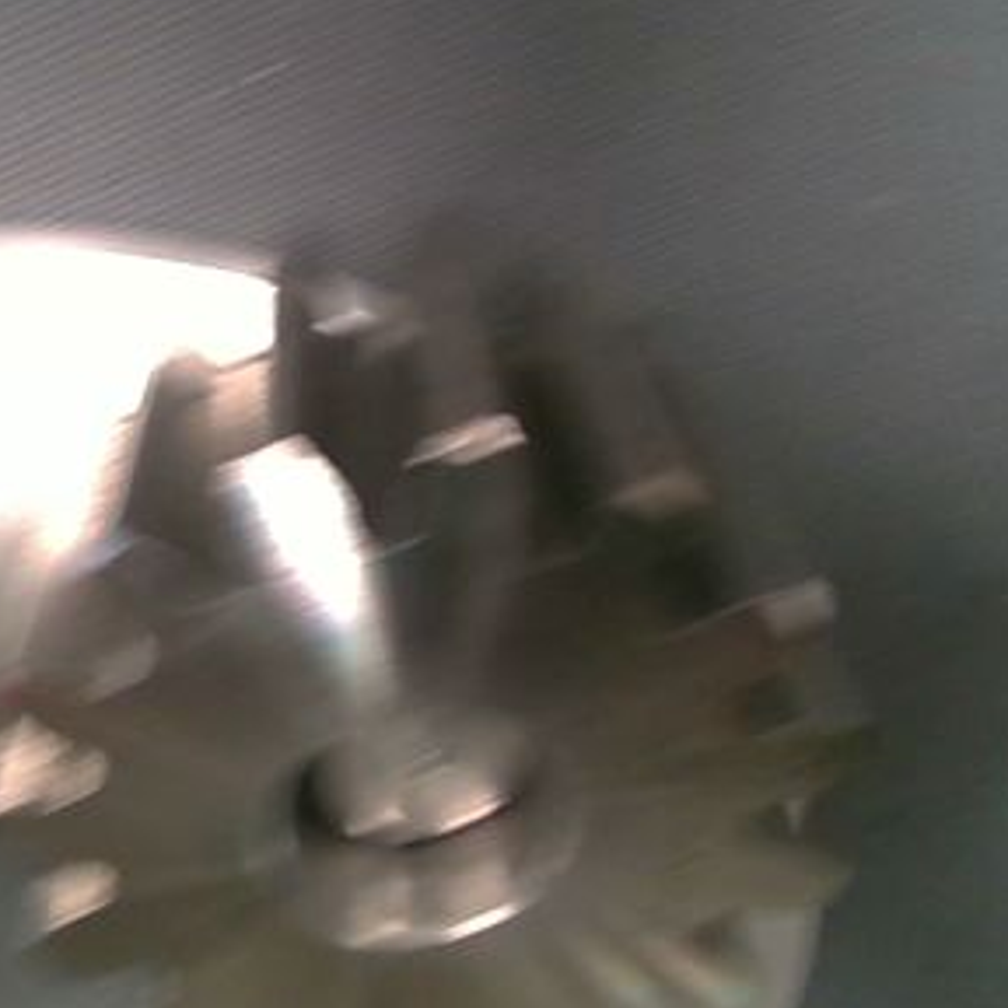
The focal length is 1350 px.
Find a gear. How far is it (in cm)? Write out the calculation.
Location: (397, 747)
Endpoints: (95, 966), (709, 484)
Size in pixels = √((709 − 95)² + (966 − 484)²) = 781 px
Actual size ≈ 4.5 cm
Depth = focal length × actual size / size in pixels = 1350 × 4.5 / 781 = 7.8 cm
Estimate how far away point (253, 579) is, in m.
0.07
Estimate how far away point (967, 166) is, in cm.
10.3
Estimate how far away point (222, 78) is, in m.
0.10
